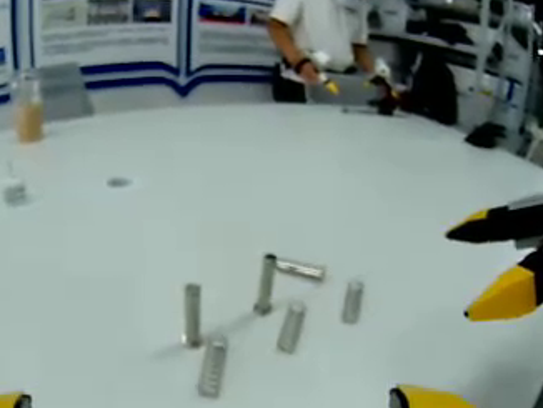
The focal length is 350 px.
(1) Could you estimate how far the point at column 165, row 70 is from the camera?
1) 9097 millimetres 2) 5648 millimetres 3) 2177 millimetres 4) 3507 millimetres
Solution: 3
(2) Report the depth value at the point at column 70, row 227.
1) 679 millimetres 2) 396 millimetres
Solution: 2
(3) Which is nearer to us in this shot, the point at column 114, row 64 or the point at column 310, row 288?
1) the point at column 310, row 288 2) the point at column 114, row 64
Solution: 1
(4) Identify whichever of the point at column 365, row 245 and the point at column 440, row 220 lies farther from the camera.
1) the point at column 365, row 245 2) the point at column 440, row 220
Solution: 2
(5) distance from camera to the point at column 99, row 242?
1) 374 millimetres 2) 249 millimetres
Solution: 1
